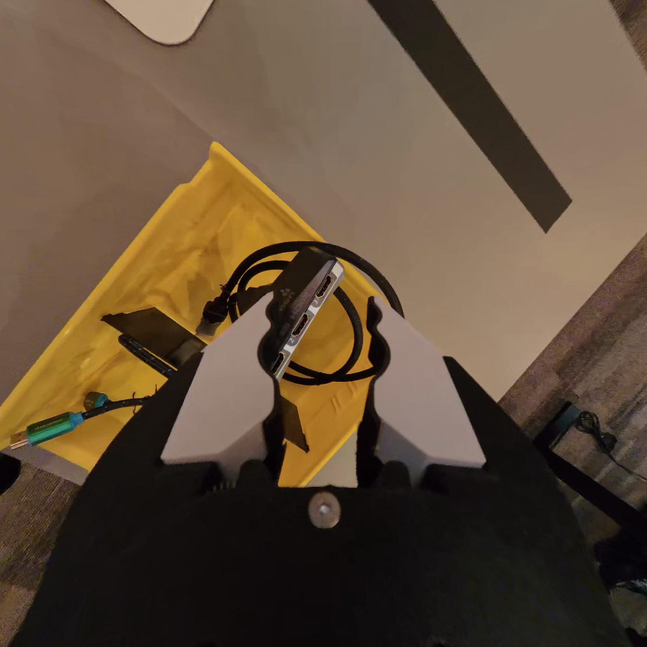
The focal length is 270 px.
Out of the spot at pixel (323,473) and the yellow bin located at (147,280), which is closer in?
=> yellow bin located at (147,280)
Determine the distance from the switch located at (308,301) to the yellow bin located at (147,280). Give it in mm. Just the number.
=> 158
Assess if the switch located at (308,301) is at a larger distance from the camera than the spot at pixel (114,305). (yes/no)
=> no
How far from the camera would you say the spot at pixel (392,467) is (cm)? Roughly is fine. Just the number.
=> 6
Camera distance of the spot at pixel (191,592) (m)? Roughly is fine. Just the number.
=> 0.04
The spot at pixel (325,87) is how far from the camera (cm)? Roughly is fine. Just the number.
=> 26
